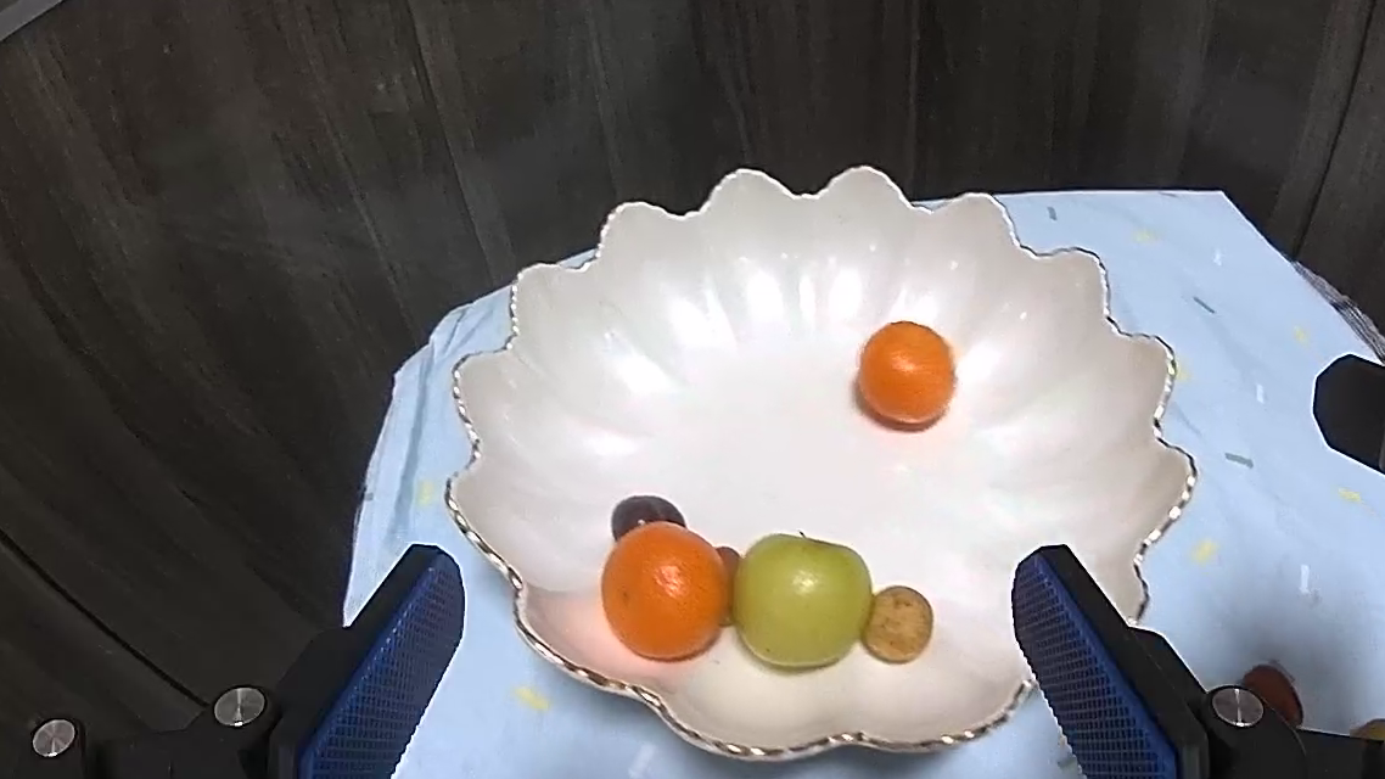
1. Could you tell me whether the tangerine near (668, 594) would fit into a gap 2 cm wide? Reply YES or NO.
NO
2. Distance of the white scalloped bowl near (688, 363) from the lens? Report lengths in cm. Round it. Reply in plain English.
The depth is 36 cm.
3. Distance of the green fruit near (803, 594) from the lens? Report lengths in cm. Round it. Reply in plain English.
The camera is 23 cm from the green fruit near (803, 594).
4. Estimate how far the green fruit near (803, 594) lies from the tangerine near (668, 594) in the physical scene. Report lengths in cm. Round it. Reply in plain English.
It comes to 4 cm.
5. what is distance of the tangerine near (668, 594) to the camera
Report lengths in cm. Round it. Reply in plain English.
It's roughly 23 cm from the lens.
